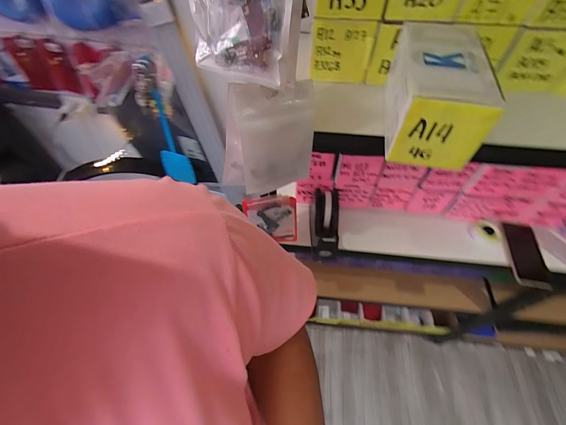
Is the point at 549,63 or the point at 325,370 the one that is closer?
the point at 549,63

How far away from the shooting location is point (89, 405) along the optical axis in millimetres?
124

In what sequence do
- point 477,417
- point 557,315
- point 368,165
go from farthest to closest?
point 477,417 > point 557,315 > point 368,165

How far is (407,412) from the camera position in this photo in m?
1.226

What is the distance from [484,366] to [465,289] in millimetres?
620

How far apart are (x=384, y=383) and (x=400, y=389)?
6.9cm

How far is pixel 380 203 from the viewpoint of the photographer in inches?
29.67

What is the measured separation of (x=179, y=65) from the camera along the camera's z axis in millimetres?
733

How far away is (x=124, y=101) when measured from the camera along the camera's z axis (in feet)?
2.575

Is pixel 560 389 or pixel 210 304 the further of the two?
pixel 560 389

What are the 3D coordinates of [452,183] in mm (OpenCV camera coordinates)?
(389, -67, 662)

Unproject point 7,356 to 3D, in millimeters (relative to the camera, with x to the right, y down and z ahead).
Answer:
(-106, 55, 111)

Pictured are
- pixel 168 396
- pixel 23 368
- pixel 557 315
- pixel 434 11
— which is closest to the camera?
pixel 23 368

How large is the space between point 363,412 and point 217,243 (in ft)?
4.622

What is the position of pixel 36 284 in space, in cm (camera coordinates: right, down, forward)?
(-10.1, 2.9, 11.8)

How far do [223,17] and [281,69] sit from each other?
0.069m

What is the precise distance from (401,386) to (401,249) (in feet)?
3.065

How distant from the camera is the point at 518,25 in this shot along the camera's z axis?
0.395m

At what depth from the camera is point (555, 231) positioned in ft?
2.373

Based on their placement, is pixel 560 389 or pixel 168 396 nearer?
pixel 168 396

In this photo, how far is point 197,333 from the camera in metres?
0.148

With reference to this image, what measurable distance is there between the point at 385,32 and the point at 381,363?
137.0 centimetres

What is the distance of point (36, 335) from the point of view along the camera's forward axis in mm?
117
